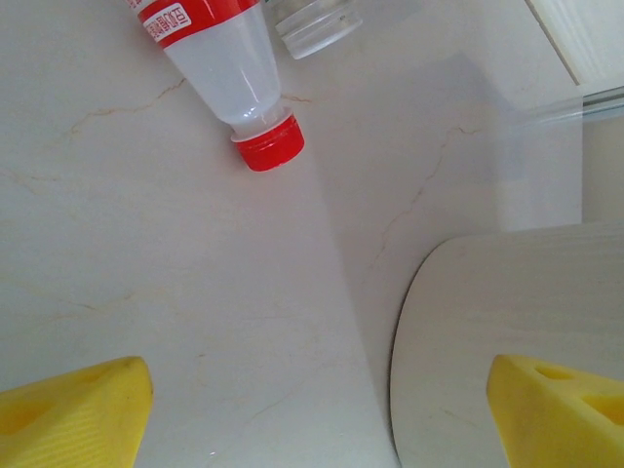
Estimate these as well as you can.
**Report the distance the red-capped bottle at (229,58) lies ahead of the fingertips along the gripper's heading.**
8.9 cm

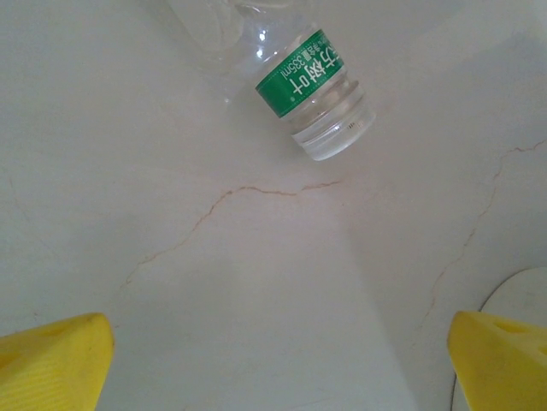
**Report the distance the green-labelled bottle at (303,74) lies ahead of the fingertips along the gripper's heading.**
8.5 cm

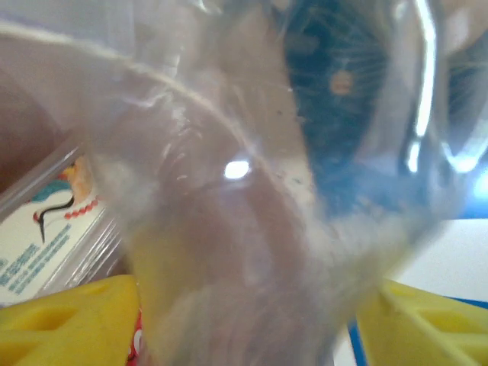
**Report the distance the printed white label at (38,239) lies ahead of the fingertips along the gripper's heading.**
3.3 cm

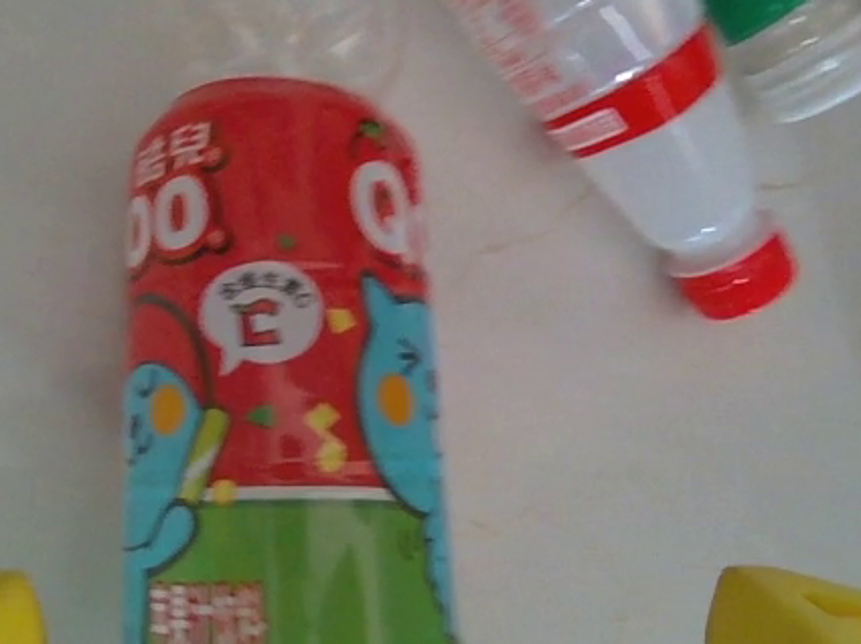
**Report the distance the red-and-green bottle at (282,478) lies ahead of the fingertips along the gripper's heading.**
3.3 cm

